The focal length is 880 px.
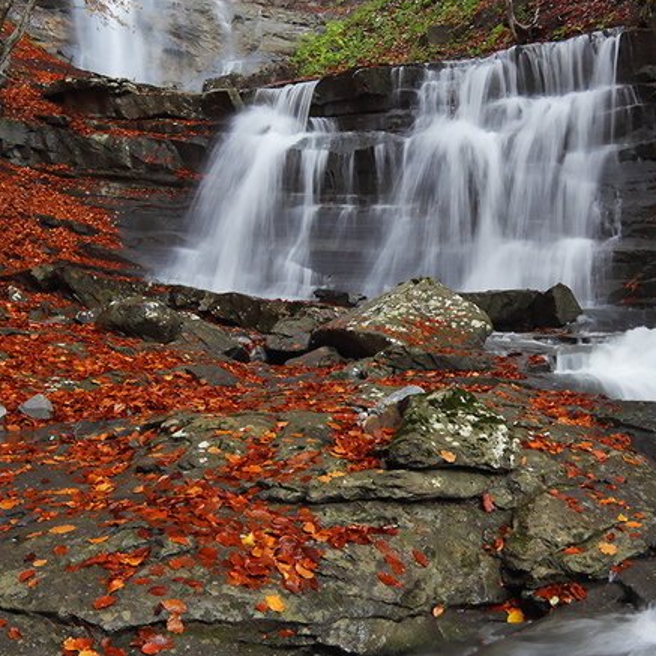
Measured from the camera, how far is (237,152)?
57.5 feet

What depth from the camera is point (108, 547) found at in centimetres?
459

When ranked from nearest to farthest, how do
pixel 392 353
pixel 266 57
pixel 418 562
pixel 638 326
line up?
pixel 418 562
pixel 392 353
pixel 638 326
pixel 266 57

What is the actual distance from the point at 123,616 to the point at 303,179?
13.3 m

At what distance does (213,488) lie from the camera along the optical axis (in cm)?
515

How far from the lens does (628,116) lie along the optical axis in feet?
46.2

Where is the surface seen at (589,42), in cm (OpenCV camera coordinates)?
(469, -508, 1546)

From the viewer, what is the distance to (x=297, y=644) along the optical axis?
430 centimetres

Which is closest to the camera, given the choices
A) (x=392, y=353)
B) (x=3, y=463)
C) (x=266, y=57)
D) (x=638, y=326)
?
(x=3, y=463)

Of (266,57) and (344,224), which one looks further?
(266,57)

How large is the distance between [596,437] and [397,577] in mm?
2621

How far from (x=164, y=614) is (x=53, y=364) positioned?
437 cm

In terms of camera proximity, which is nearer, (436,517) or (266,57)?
(436,517)

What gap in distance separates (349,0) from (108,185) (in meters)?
18.1

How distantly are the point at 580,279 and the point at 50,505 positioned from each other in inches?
380

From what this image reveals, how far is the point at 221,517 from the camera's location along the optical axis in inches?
191

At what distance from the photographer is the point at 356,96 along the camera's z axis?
17.9 metres

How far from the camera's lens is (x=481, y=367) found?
9.00 m

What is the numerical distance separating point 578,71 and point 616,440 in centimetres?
1049

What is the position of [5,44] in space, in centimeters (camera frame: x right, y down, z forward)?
(-490, -436, 1445)

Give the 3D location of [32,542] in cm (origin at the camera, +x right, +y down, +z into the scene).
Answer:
(-149, 110, 469)

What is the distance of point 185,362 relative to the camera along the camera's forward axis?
867 cm
